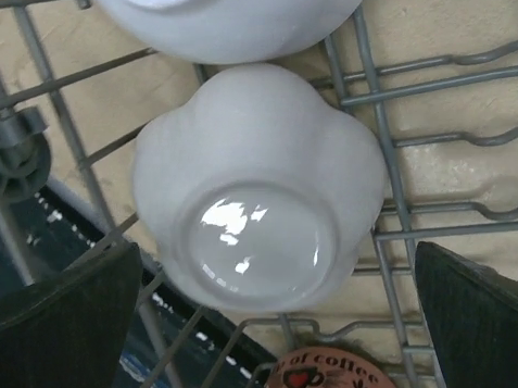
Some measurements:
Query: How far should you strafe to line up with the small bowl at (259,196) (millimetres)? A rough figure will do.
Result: Left by 5 mm
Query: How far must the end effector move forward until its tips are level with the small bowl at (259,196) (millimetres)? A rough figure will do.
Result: 15 mm
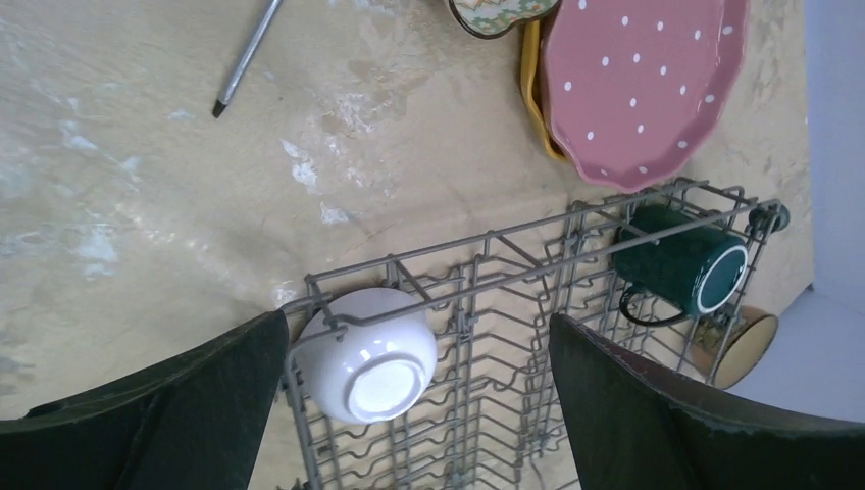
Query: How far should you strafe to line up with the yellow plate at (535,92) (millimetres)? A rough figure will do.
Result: Right by 75 mm
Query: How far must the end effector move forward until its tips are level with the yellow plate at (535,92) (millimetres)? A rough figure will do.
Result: 204 mm
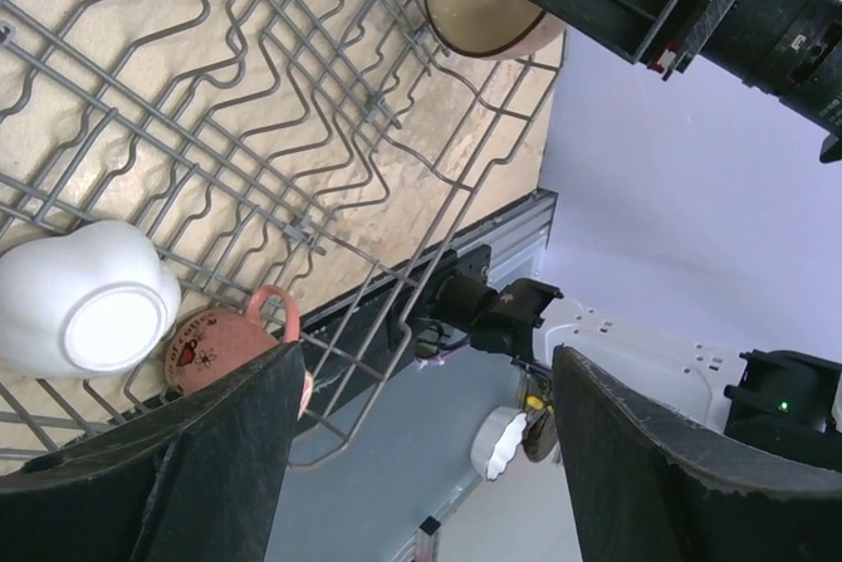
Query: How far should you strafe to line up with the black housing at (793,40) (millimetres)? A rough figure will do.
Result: Right by 190 mm
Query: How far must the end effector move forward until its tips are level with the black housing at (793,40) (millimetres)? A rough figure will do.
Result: 201 mm
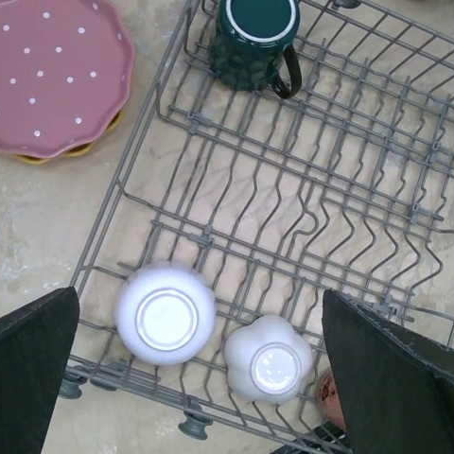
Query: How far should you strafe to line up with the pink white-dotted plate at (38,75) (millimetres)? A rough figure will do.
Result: Left by 183 mm
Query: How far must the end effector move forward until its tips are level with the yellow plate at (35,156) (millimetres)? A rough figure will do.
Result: 248 mm
